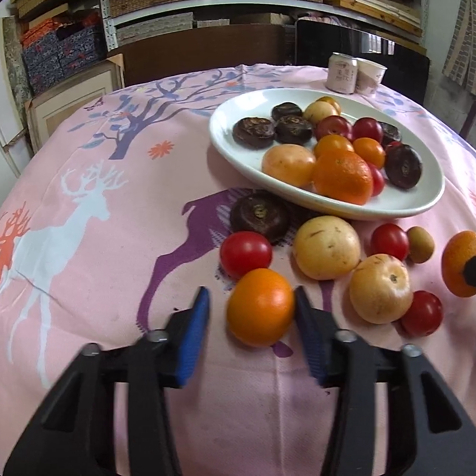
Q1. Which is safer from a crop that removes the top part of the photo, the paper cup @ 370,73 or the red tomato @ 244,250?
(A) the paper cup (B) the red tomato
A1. (B)

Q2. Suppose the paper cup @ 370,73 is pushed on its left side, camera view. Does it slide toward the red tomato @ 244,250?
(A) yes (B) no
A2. (B)

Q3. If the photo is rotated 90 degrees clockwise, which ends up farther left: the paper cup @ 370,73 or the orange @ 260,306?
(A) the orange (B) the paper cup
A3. (A)

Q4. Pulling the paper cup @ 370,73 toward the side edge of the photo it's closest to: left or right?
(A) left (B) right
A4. (B)

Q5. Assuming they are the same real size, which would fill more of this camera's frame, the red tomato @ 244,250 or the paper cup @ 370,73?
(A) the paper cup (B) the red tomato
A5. (B)

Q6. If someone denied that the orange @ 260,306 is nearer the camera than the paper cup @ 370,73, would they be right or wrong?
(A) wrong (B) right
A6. (A)

